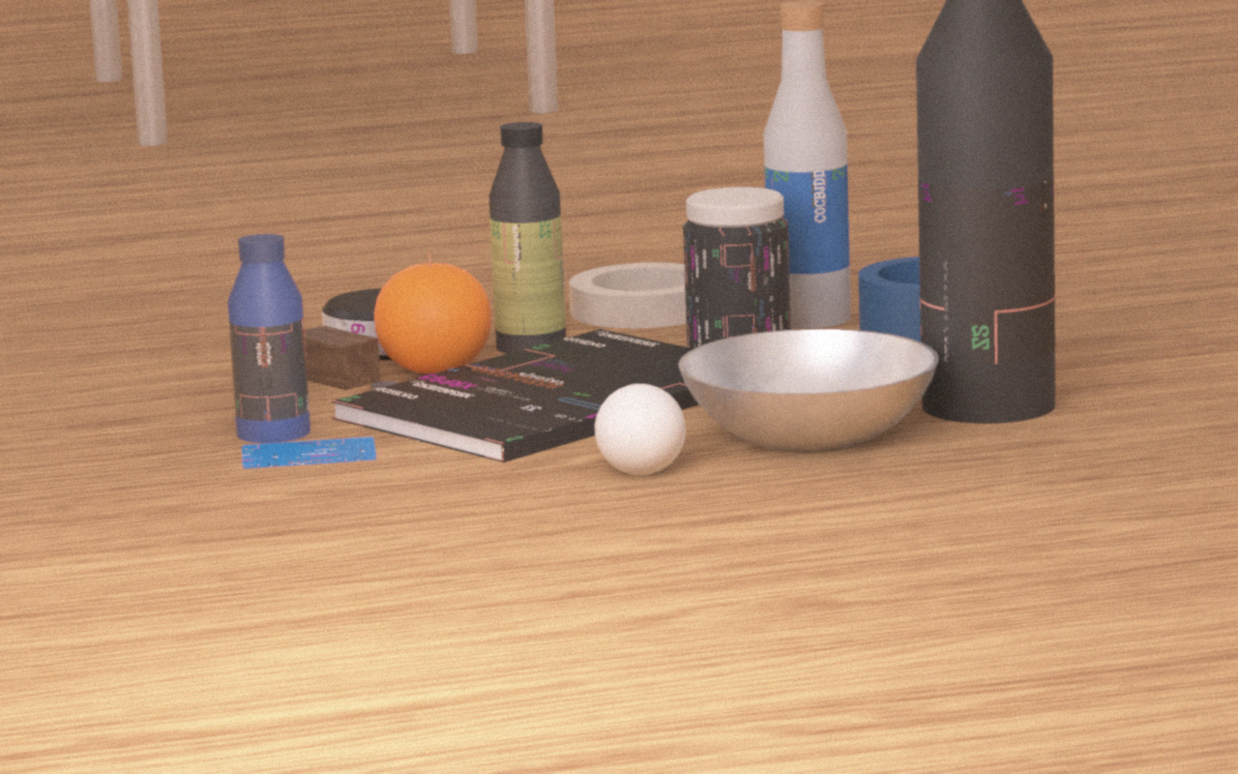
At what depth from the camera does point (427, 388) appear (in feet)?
7.96

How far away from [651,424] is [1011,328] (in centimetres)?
26.0

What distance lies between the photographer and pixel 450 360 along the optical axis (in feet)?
8.16

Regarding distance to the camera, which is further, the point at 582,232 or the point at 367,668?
the point at 582,232

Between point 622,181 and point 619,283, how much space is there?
45.0 cm

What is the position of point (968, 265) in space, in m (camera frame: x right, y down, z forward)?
(0.224, -0.078, 2.308)

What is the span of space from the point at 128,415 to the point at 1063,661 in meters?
0.80

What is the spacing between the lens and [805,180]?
2572mm

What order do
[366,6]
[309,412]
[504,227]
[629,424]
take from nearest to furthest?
[629,424]
[309,412]
[504,227]
[366,6]

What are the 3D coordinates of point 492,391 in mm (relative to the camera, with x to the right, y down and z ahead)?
(-85, 3, 2412)

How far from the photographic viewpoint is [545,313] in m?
2.55

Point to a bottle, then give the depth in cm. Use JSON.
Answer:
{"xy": [526, 244], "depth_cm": 253.3}

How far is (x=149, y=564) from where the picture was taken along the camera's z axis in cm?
210.7

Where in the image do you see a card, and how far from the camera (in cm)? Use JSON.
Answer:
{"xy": [309, 452], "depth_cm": 232.6}

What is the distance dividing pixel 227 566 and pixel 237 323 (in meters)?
0.28

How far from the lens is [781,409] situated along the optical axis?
2235 mm

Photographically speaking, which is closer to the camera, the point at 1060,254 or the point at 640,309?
the point at 640,309

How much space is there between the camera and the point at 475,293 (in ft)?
8.18

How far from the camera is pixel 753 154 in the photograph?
10.611 ft
